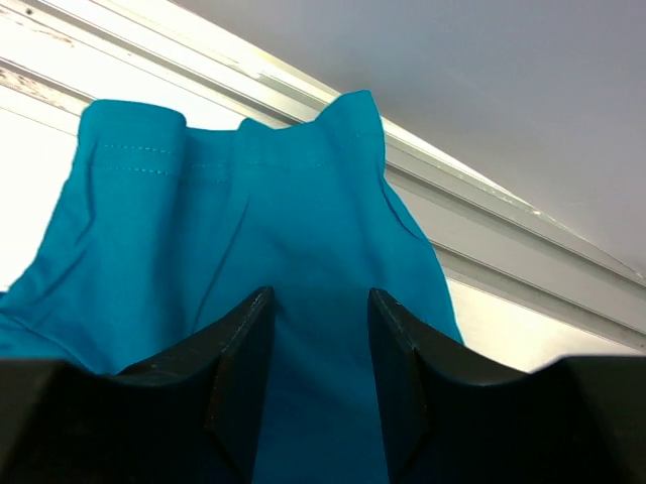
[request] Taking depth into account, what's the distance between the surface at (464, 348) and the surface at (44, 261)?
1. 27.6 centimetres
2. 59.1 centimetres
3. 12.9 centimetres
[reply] 3.
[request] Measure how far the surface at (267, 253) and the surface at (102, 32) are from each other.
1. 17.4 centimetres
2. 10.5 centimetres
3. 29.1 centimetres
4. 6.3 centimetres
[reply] 2.
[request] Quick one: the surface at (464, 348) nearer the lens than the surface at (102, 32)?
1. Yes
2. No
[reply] 1.
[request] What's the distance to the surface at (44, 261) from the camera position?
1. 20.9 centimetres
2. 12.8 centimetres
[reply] 2.
